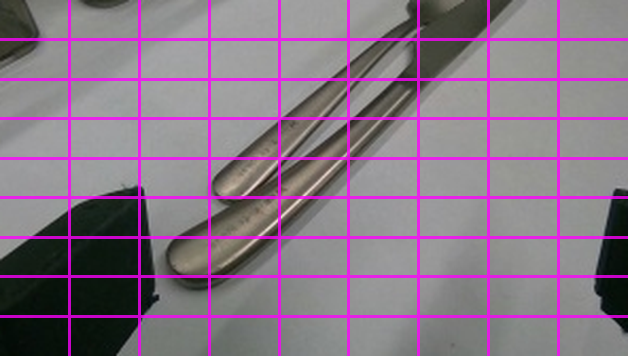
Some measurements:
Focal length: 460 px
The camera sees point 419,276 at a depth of 13.6 centimeters.
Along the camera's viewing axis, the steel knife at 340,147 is 16.0 centimeters out.
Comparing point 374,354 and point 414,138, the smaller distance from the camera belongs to point 374,354.
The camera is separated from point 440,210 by 15.1 centimeters.
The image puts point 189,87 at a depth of 17.4 centimeters.
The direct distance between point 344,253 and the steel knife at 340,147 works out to 4.0 centimeters.
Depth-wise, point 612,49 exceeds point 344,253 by 8.0 centimeters.
